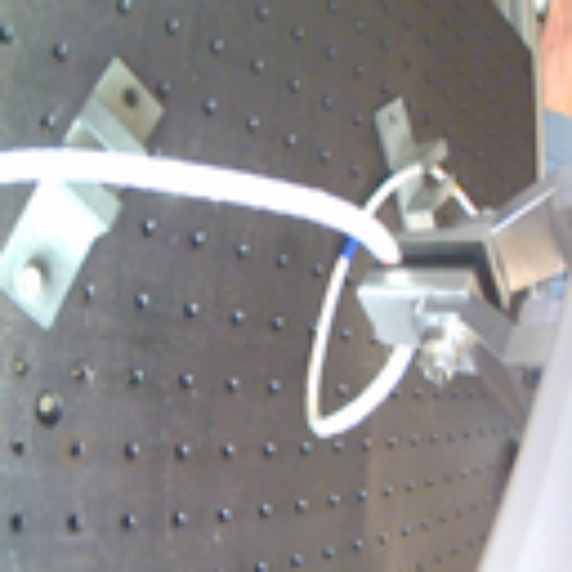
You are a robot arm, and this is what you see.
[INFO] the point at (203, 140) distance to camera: 0.22 meters
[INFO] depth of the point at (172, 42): 0.21 meters
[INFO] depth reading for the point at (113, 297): 0.19 meters
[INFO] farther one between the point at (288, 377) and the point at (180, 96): the point at (288, 377)
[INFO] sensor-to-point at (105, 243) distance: 0.19 meters
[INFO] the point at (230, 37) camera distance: 0.23 meters
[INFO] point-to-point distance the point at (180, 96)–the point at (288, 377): 0.12 meters
